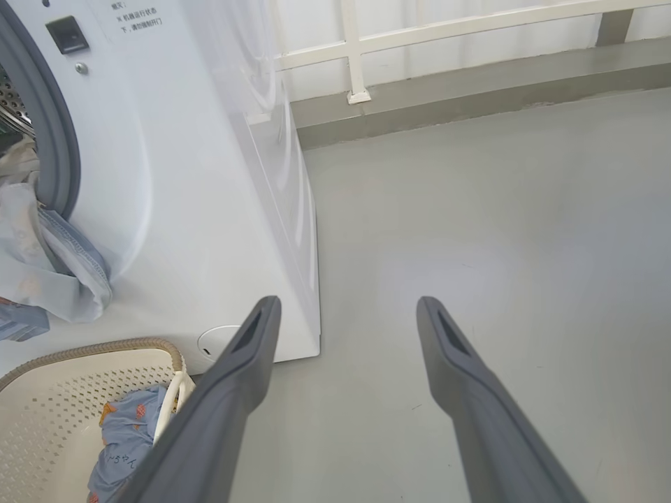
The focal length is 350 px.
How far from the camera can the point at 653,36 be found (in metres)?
0.995

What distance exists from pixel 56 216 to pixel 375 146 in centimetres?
78.2

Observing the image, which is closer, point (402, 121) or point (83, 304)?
point (83, 304)

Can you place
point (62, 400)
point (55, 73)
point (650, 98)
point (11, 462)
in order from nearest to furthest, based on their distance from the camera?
1. point (55, 73)
2. point (11, 462)
3. point (62, 400)
4. point (650, 98)

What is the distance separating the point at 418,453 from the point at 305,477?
0.139 metres

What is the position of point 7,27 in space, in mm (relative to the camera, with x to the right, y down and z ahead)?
(-226, -154, 221)

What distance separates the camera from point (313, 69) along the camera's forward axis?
0.983 m

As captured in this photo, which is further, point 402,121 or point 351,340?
point 402,121

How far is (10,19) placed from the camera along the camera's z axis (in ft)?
0.716

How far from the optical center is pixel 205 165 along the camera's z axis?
280 mm

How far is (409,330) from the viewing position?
522 mm

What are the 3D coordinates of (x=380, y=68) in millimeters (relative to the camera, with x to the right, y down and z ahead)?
(137, -556, 1031)

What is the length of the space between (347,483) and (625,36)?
143.0 centimetres

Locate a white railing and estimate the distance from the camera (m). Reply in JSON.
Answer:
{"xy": [450, 28], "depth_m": 0.893}

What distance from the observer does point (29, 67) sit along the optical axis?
238mm

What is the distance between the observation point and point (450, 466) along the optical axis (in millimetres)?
390

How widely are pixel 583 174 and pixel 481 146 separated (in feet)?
0.773

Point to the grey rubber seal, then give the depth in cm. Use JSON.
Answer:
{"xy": [54, 138], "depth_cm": 27.5}

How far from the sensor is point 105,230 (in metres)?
0.341
